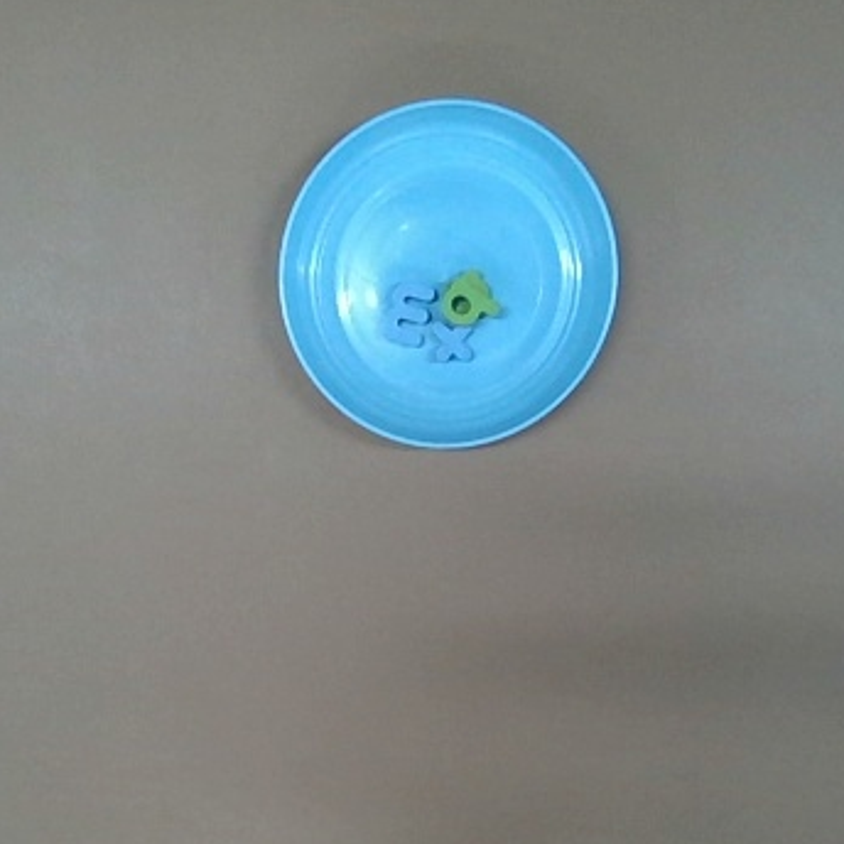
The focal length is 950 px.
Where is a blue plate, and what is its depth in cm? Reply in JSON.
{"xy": [452, 246], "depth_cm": 57.4}
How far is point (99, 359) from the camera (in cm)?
59.7
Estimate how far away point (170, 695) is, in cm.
63.6
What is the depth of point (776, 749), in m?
0.64
